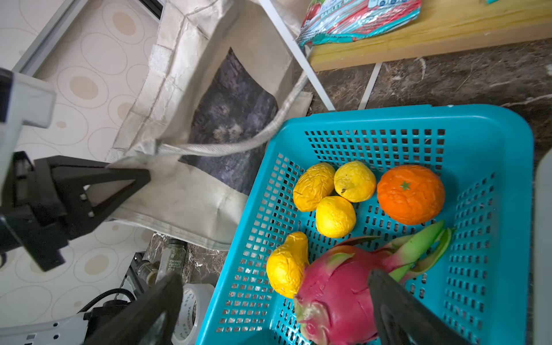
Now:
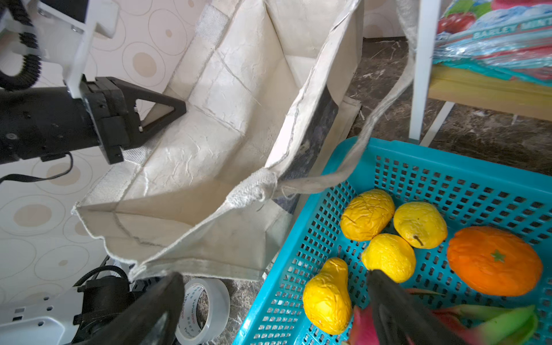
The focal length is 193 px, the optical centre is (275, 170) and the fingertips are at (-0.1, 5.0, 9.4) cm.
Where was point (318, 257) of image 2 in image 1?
[281, 235]
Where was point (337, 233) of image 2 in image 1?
[296, 210]
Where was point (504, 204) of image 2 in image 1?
[410, 141]
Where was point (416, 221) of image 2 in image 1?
[345, 177]
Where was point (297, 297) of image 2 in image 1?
[264, 274]
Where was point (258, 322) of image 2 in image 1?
[223, 297]
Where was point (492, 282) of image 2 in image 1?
[404, 208]
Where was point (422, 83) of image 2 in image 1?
[305, 63]
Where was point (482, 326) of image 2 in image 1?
[401, 248]
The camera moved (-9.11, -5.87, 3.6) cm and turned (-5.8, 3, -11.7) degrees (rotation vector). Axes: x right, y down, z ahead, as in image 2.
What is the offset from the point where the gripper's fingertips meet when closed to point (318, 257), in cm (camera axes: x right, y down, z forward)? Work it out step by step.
In image 1: (281, 235)
Lens distortion: small
With the camera's turn undone = (281, 235) rotated by (5.8, -3, 11.7) degrees = (260, 213)
Shift in x = 260 - 318 = -58 px
Pixels from centre = 260 - 275 = -15 px
Depth = (focal length * move right - pixels from centre * move ahead) / shift = (193 * (-9.11) - (-15) * 3.6) / (-58) = (-1758.23 - (-54)) / (-58) = -1704.23 / (-58) = 29.4 cm
Right of the camera ≈ 6.5 cm
Down from the camera ≈ 12.5 cm
From the fingertips = (right, down, depth) - fingertips = (6.5, 12.5, 29.4) - (-0.1, 5.0, 9.4) = (6.6, 7.5, 20.0) cm
Is that point where the fingertips would close? no
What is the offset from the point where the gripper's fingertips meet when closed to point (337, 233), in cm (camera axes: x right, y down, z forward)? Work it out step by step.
In image 1: (296, 210)
Lens distortion: small
With the camera's turn undone = (296, 210) rotated by (5.8, -3, 11.7) degrees = (279, 192)
Shift in x = 279 - 337 = -58 px
Pixels from centre = 279 - 275 = 4 px
Depth = (focal length * move right - pixels from centre * move ahead) / shift = (193 * (-9.11) - 4 * 3.6) / (-58) = (-1758.23 - 14.4) / (-58) = -1772.63 / (-58) = 30.6 cm
Right of the camera ≈ 9.8 cm
Down from the camera ≈ 9.3 cm
From the fingertips = (right, down, depth) - fingertips = (9.8, 9.3, 30.6) - (-0.1, 5.0, 9.4) = (9.9, 4.3, 21.2) cm
Is that point where the fingertips would close? no
